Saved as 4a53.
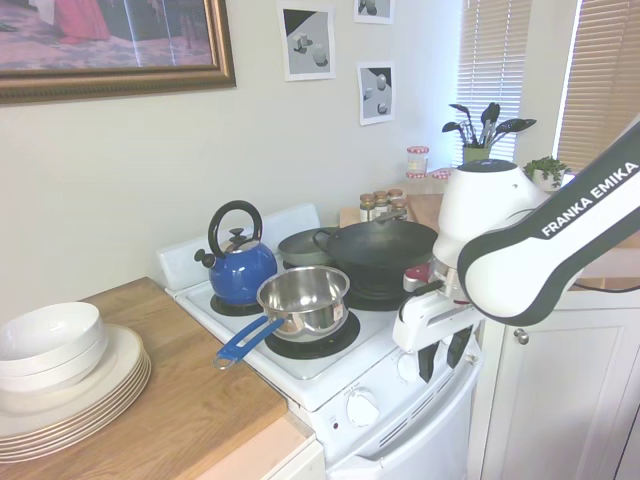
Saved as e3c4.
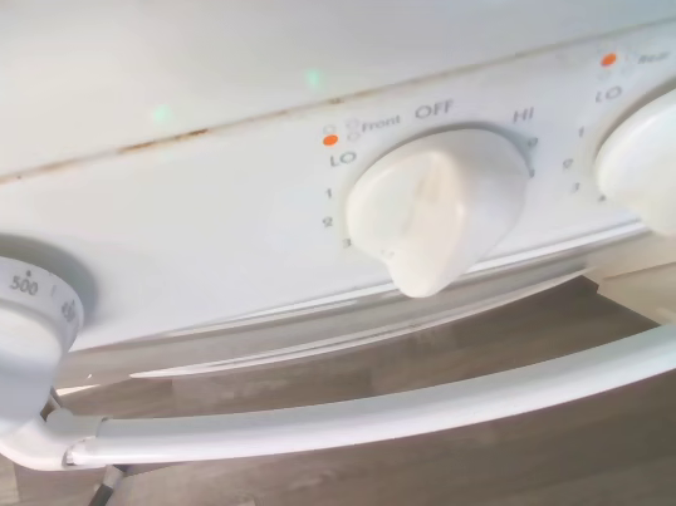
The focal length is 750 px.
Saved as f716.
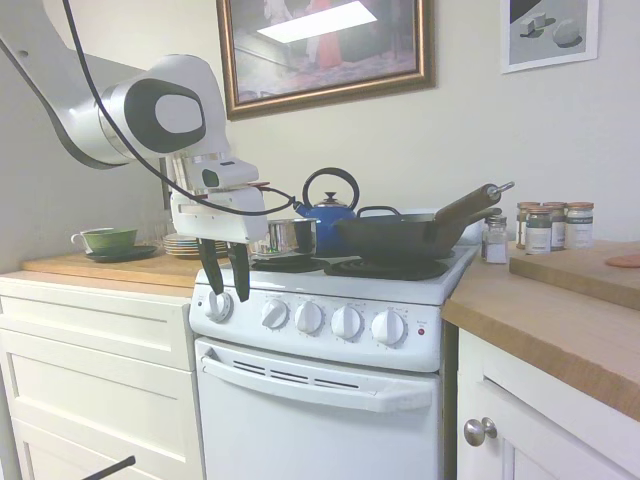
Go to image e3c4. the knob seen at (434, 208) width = 1.9 inches
